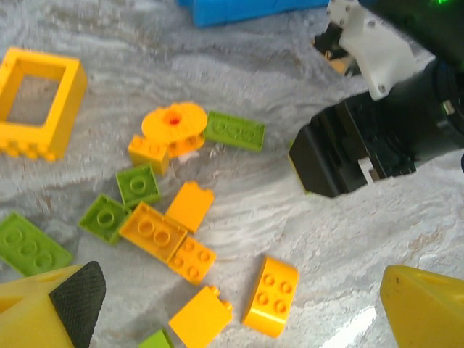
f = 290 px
Seen from the camera, the curved orange brick at (271, 296) lies at a depth of 23.9 cm.
Seen from the camera, the flat orange brick at (200, 316) lies at a depth of 21.3 cm.
From the curved orange brick at (271, 296) to the flat orange brick at (200, 316) it is 6.3 cm.
